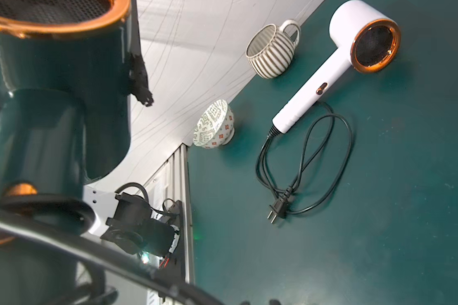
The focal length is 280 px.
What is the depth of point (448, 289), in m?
0.258
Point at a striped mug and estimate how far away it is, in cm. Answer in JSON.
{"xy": [273, 49], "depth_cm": 60.3}
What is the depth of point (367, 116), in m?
0.422
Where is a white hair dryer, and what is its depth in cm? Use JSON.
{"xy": [335, 61], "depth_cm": 46.7}
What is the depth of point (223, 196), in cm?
57.2
